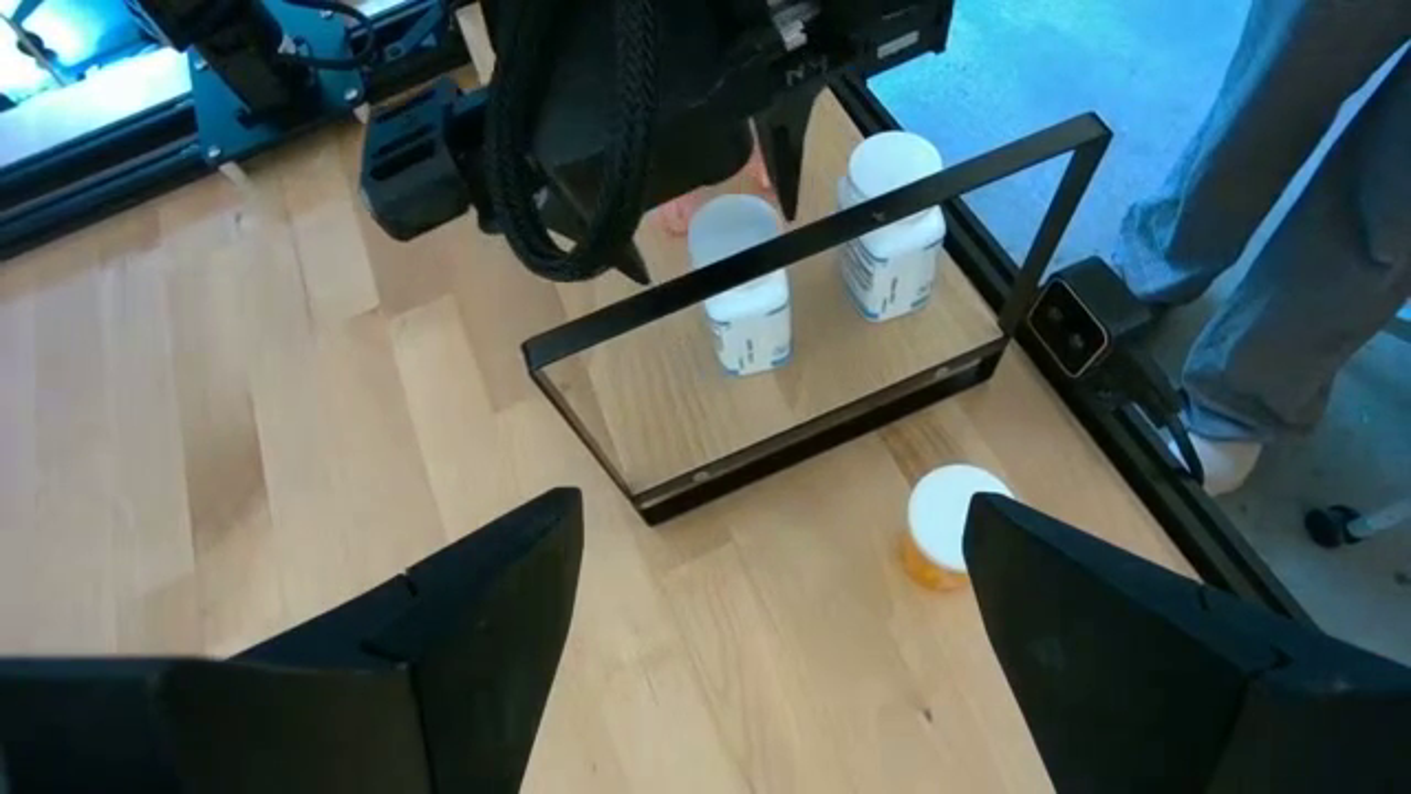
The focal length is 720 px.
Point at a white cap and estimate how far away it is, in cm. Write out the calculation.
Location: (938, 508)
Edges: (924, 553), (976, 469)
Size in pixels = √((976 - 924)² + (553 - 469)²) = 99 px
Actual size ≈ 4.3 cm
Distance from the camera = focal length × actual size / size in pixels = 720 × 4.3 / 99 = 31.3 cm
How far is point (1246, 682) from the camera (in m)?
0.057
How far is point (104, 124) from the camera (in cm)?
57.8
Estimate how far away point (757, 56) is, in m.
0.155
